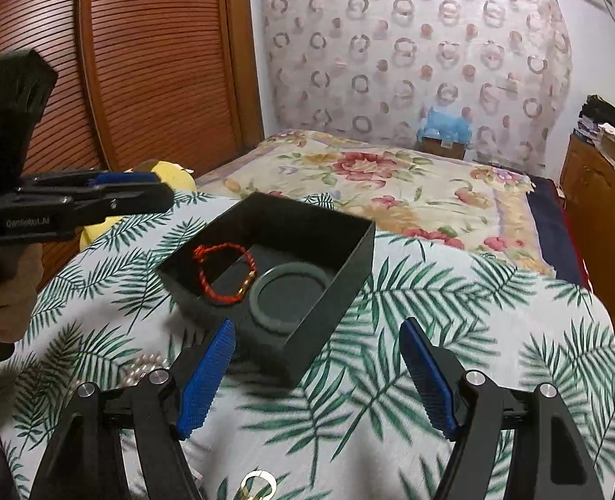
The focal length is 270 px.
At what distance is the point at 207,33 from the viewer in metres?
0.87

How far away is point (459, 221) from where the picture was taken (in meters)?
0.76

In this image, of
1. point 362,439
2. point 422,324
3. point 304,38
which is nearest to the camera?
point 362,439

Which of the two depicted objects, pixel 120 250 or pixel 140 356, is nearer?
pixel 140 356

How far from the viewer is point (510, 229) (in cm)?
71.1

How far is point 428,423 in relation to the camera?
0.447ft

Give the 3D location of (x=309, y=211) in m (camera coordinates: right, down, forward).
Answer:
(0.001, -0.034, 0.237)

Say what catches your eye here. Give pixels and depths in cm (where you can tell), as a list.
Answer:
- green jade bangle (292,292)
- pearl strand (145,368)
- black open box (354,263): 19.2 cm
- small gold ring (258,486)
- red cord bracelet (223,270)

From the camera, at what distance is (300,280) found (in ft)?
0.80

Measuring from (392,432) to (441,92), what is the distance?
6.613ft

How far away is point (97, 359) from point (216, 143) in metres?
1.19

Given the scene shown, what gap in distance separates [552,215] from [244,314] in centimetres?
113.3

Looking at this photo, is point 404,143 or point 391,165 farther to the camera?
point 404,143

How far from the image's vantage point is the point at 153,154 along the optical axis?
2.923 ft

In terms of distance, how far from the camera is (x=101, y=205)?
0.375 ft

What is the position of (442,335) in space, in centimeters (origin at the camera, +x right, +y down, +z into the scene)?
(10.2, 6.5, 18.5)

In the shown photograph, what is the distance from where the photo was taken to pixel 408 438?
5.17 inches

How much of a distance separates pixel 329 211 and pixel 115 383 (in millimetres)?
239
